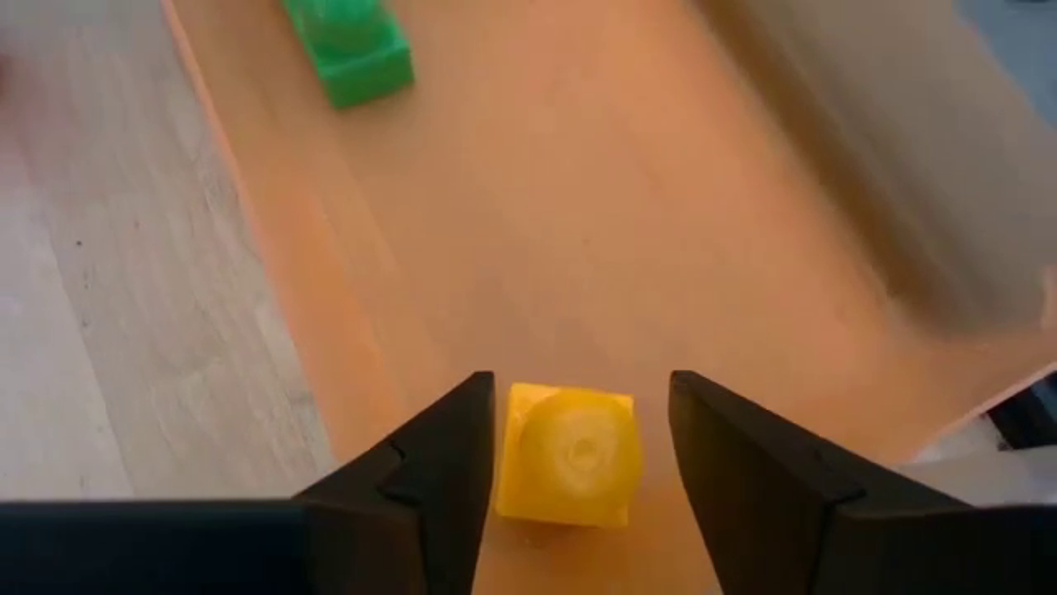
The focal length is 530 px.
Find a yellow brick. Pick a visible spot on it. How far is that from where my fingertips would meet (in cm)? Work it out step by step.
Where the fingertips would meet: pixel (583, 391), depth ≈ 10.9 cm
Yellow brick: pixel (568, 455), depth ≈ 11.0 cm
Ahead = object depth − fingertip depth = 11.0 − 10.9 = 0.1 cm
Right of the fingertips ≈ -0.3 cm
Down from the fingertips ≈ 1.3 cm
Total distance = √(ahead² + right² + down²) = √(0.1² + (-0.3)² + 1.3²) = 1.3 cm
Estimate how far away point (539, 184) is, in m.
0.188
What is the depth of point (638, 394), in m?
0.169
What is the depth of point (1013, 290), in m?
0.149
